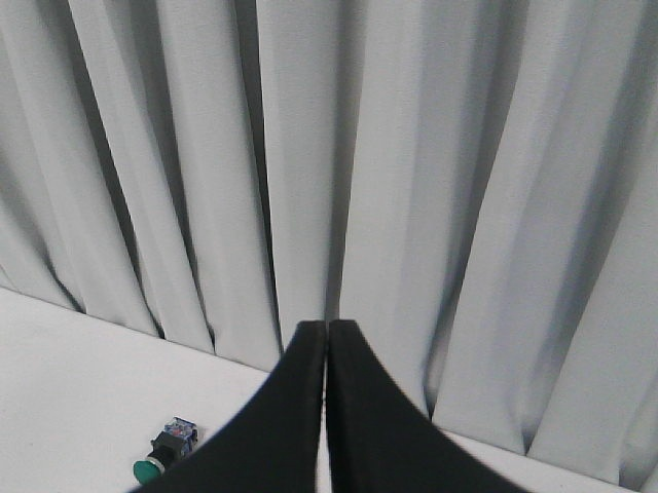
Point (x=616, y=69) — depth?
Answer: About 38.8 cm
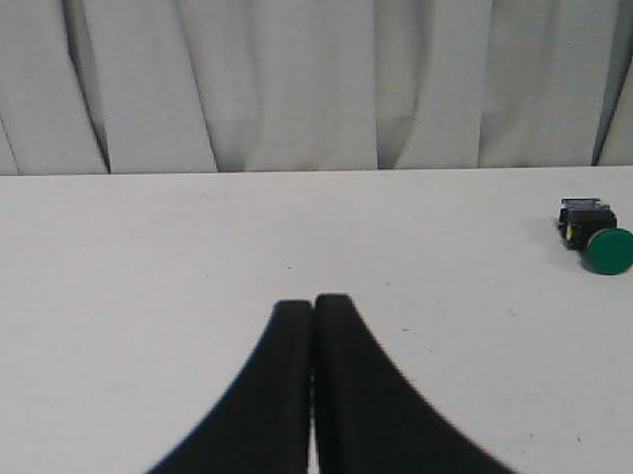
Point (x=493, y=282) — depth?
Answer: About 56.9 cm
